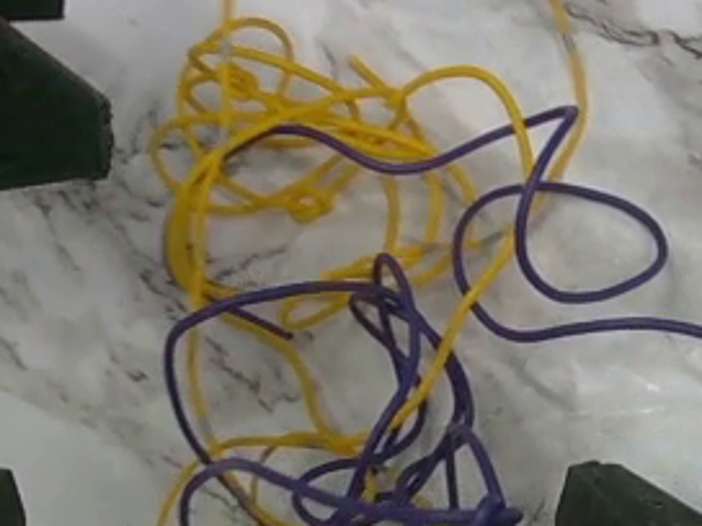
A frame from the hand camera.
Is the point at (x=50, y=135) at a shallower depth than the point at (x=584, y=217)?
Yes
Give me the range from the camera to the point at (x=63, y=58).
259 mm
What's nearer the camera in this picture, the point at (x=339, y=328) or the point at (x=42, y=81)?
The point at (x=42, y=81)
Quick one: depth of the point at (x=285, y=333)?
214 mm
